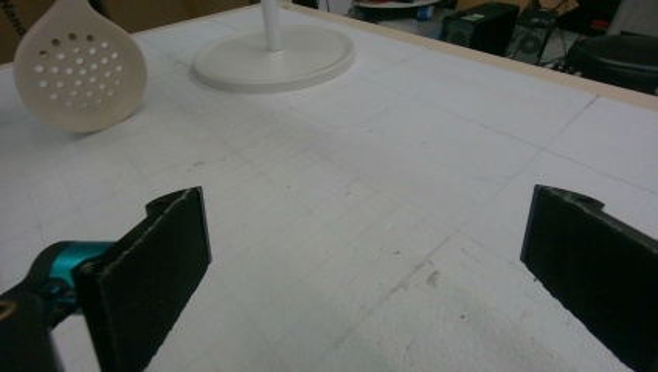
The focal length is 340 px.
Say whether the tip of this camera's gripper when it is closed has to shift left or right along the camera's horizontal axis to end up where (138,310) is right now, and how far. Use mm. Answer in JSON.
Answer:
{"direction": "left", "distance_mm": 42}

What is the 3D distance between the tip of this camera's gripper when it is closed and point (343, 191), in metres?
0.131

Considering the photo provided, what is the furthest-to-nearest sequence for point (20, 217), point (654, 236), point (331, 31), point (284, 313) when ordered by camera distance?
1. point (331, 31)
2. point (20, 217)
3. point (654, 236)
4. point (284, 313)

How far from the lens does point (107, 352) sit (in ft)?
0.177

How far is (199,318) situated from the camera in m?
0.175

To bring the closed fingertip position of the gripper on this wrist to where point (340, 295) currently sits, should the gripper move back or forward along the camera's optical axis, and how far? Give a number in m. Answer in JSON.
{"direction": "forward", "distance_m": 0.069}

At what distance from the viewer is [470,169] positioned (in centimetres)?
25.6

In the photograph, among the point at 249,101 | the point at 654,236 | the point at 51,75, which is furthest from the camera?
the point at 249,101

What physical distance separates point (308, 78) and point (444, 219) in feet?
0.750

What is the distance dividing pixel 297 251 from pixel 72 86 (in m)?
0.260

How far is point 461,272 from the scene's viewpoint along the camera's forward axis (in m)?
0.189

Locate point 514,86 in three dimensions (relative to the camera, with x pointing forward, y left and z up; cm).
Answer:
(35.6, -19.7, 10.6)

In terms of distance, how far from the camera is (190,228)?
72 millimetres

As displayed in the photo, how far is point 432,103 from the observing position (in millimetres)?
336

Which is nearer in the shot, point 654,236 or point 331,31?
point 654,236

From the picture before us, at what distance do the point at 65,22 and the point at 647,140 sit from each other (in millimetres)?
487

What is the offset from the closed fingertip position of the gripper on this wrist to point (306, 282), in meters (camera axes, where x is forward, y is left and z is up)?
(0.076, 0.021, -0.048)

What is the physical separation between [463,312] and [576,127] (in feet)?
0.734

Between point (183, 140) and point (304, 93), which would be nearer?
point (183, 140)

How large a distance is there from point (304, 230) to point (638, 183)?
0.237 m

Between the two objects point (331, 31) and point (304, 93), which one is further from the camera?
point (331, 31)

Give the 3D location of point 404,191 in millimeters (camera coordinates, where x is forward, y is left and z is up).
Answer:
(241, -54, -4)

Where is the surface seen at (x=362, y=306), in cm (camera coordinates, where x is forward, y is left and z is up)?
(17.6, -1.8, -6.3)

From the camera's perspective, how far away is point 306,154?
11.04 inches

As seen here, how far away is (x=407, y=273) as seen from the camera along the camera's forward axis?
0.624 ft

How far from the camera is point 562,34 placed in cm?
220.3

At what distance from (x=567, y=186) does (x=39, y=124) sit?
0.477 m
